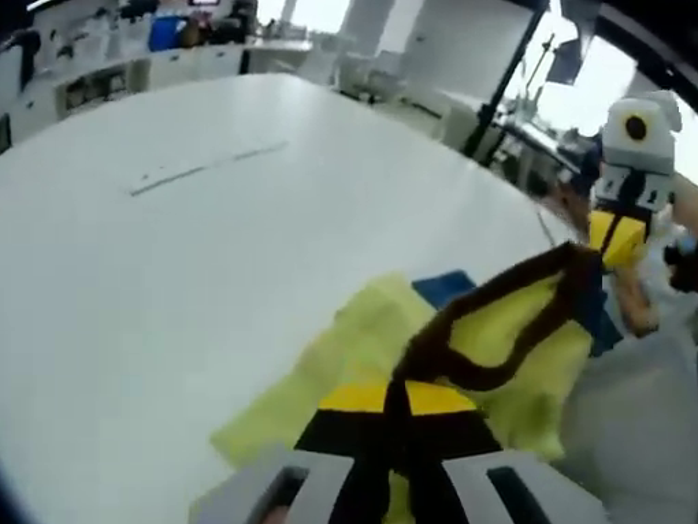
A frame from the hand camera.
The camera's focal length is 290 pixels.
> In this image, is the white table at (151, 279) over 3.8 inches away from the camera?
Yes.
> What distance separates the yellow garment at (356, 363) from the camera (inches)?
9.2 inches.
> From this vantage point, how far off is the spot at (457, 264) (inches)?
14.3 inches.
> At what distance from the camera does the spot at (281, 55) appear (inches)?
89.6 inches.
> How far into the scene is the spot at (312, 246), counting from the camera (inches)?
12.8 inches.
